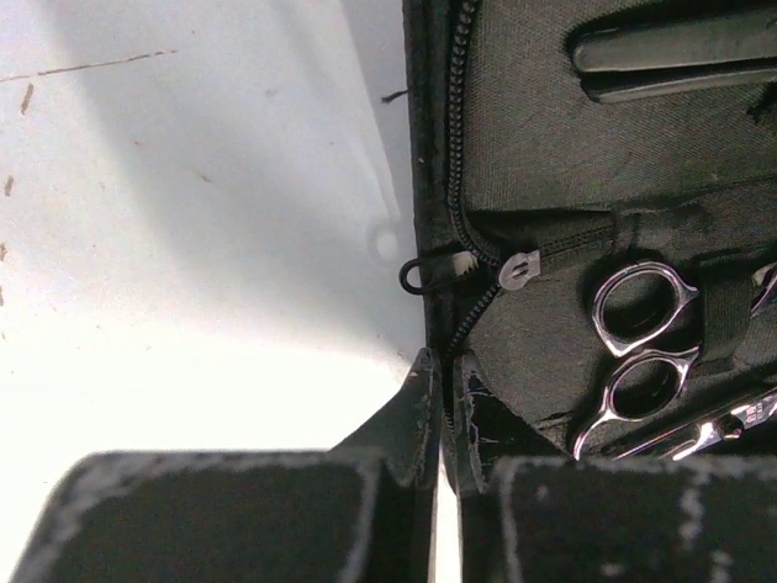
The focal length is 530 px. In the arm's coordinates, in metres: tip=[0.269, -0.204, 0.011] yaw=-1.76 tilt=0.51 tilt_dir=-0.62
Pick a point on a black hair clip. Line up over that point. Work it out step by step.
Black hair clip: at (702, 47)
Going straight down, the gripper lands at: (447, 353)
Gap right in the image ≈ 0.052 m
Gap up in the image ≈ 0.080 m
Image right, in the arm's axes = (cos(yaw), sin(yaw)) = (cos(-1.76), sin(-1.76)) = (-0.188, -0.982)
Image up, in the arm's axes = (-sin(yaw), cos(yaw)) = (0.982, -0.188)
Move = gap right × image right + gap up × image up = 0.052 × (-0.188, -0.982) + 0.080 × (0.982, -0.188) = (0.069, -0.066) m
New position = tip + move = (0.269, -0.204) + (0.069, -0.066) = (0.338, -0.270) m
Distance to move = √(0.069² + (-0.066)²) = 0.095 m
Lined up to begin with (within 0.02 m)? 0.095 ≥ 0.02, so no
